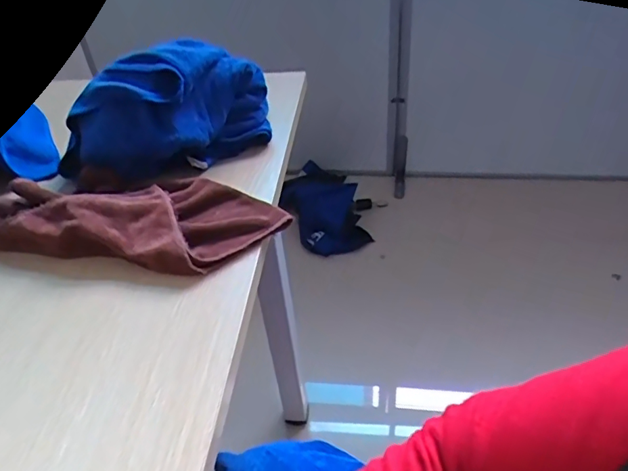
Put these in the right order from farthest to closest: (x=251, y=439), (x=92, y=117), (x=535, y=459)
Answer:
(x=251, y=439), (x=92, y=117), (x=535, y=459)

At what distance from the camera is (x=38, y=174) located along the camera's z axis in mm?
790

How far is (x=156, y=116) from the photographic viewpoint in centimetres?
69.0

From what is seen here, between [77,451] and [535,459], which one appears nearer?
[535,459]

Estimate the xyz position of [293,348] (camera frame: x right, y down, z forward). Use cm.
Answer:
(-4.5, 24.5, 111.6)

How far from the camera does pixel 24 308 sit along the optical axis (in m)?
0.553

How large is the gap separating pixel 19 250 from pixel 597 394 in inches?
25.85

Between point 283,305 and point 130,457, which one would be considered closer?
point 130,457

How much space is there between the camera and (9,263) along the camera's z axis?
0.625 meters

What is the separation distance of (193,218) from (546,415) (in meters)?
0.493

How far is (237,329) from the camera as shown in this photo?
51.0 cm

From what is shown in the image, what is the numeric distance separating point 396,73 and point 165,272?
164.2cm

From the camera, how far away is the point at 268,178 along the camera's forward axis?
70.9cm

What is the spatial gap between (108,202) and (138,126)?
126mm

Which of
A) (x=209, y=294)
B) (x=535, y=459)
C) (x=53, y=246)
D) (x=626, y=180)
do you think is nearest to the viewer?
(x=535, y=459)

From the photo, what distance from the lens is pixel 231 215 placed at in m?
0.640

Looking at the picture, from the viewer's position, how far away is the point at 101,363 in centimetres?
49.4

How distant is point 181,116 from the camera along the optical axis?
693 millimetres

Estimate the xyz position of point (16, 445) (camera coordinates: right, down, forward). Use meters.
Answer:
(-0.248, 0.175, 0.429)

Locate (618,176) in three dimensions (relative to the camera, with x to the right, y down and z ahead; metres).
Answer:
(1.325, -0.255, 2.244)

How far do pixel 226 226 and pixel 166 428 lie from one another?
0.812 ft

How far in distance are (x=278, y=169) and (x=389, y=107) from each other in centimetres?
152.0

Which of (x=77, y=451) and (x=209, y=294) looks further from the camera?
(x=209, y=294)
